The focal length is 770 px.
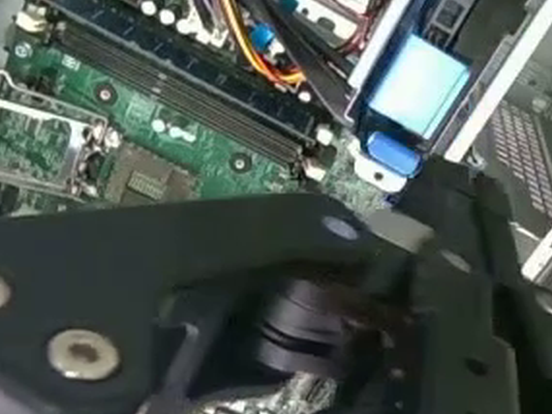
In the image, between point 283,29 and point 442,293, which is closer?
point 442,293

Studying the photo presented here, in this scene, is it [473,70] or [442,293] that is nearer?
[442,293]

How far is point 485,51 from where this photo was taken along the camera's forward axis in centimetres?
22.9

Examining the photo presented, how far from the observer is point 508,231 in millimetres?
138

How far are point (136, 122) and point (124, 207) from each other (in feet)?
1.068

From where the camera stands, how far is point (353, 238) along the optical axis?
11.0 cm

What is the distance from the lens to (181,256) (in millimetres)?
92

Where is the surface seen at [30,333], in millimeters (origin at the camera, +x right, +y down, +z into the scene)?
(-22, 12, 73)

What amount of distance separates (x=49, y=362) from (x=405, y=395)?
0.037m

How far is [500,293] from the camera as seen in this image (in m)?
0.123

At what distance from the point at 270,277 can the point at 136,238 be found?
1.8 cm

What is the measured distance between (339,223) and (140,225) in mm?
31

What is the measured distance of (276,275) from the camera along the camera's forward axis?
10.1cm

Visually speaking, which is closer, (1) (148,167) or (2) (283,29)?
(2) (283,29)

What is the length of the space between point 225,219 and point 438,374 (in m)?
0.035

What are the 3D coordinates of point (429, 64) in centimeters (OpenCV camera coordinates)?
(4.6, -4.3, 22.9)

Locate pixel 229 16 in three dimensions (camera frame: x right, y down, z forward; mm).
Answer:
(-18, -78, 326)

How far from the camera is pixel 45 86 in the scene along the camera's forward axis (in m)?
0.408

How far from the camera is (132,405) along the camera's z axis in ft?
0.231

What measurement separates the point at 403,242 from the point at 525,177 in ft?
0.634

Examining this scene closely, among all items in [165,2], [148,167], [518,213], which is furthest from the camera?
[148,167]

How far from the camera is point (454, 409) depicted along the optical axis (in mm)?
79

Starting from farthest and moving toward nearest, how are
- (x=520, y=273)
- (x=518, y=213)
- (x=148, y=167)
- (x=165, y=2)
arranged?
(x=148, y=167) > (x=165, y=2) > (x=518, y=213) > (x=520, y=273)
